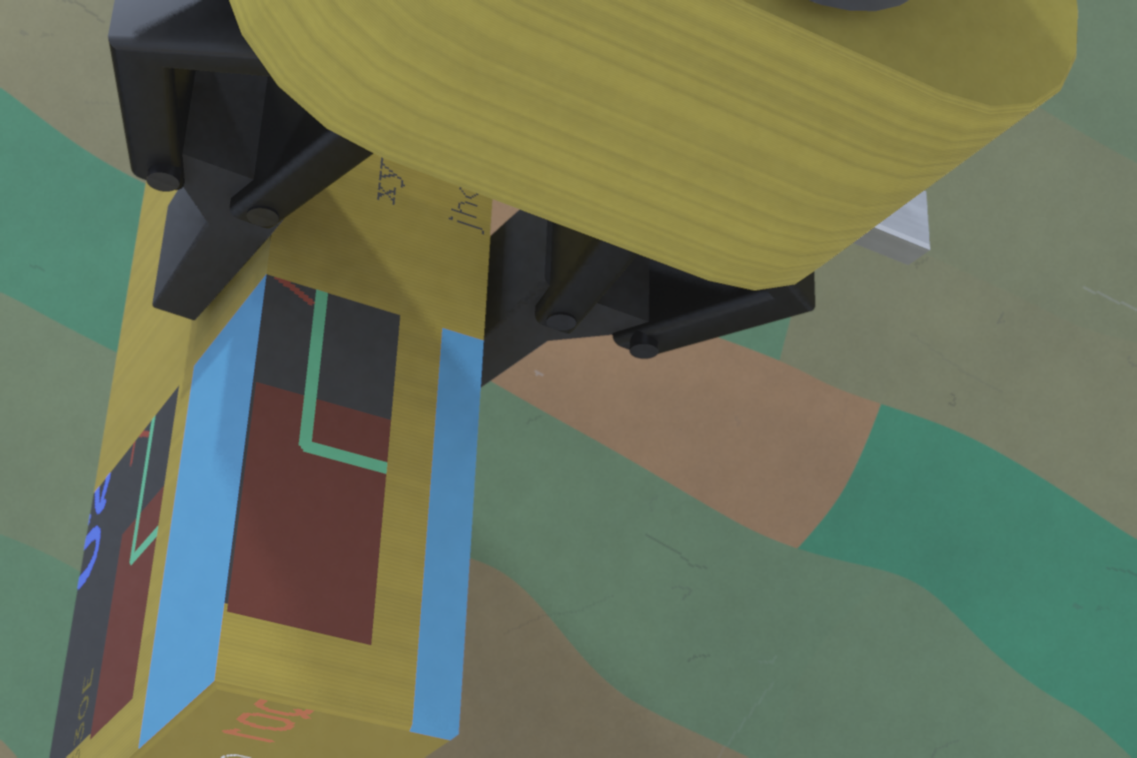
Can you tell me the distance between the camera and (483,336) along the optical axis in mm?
310

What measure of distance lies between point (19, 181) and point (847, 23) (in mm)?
286

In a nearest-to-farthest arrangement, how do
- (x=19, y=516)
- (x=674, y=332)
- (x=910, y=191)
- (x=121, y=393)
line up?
(x=910, y=191)
(x=674, y=332)
(x=121, y=393)
(x=19, y=516)

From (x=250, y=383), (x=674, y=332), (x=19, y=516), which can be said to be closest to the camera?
(x=250, y=383)

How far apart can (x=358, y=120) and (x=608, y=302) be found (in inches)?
2.95

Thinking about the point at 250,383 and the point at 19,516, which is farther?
the point at 19,516

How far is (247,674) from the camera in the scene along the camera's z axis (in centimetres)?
26.7

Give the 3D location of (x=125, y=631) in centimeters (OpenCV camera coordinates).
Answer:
(-6.8, 3.9, 31.2)

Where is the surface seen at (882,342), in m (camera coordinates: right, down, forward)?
(0.071, -0.008, 0.465)

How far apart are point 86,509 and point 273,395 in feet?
0.599

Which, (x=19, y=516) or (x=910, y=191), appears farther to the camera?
(x=19, y=516)

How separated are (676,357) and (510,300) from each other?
0.151 m

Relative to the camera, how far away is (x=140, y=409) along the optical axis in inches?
13.55

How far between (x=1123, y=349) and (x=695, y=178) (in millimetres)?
238

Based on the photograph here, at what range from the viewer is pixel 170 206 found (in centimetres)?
32.4

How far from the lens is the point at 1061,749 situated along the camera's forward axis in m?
0.445

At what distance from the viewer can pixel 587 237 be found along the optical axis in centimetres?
29.5

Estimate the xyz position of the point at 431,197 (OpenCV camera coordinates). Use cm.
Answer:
(-2.1, -2.8, 31.7)

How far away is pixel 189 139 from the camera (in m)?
0.283

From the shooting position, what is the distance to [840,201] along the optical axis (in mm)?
259

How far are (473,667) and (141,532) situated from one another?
0.141m

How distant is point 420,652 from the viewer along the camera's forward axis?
11.06 inches

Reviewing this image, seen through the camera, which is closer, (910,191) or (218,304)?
(910,191)
